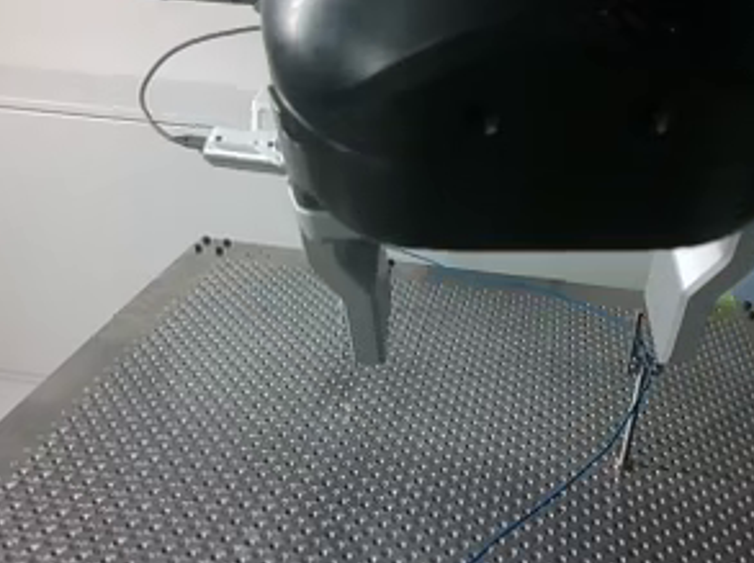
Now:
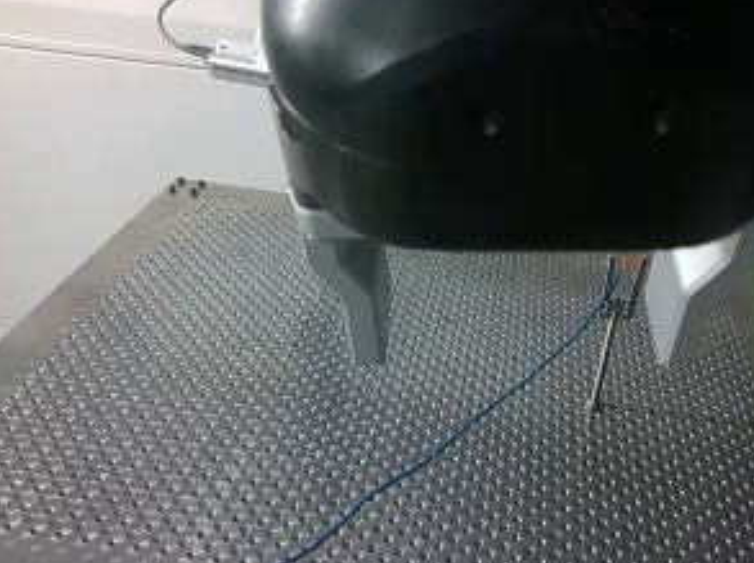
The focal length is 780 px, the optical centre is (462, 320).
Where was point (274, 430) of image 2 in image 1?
[294, 491]
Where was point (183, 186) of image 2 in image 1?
[209, 244]
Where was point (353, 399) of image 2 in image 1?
[376, 458]
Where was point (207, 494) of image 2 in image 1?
[225, 559]
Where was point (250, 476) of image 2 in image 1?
[270, 540]
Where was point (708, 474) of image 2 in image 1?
[745, 536]
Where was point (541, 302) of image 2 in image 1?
[566, 357]
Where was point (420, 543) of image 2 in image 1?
out of view
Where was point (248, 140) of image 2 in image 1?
[273, 198]
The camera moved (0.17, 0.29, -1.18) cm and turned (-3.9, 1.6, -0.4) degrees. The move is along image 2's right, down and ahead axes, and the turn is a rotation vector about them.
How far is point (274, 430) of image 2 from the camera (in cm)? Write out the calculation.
Same point in image 1: (294, 491)
Lens distortion: small
With the camera's turn undone = (294, 491) rotated by (3.9, -1.6, 0.4) degrees = (272, 436)
Disparity in y = 436 - 430 = 6 px, too small to triangulate
Estimated depth ≈ 70.1 cm
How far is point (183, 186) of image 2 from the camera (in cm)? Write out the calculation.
Same point in image 1: (209, 244)
Lens distortion: small
With the camera's turn undone = (209, 244) rotated by (3.9, -1.6, 0.4) degrees = (183, 187)
Disparity in y = 187 - 186 = 1 px, too small to triangulate
Estimated depth ≈ 111.3 cm
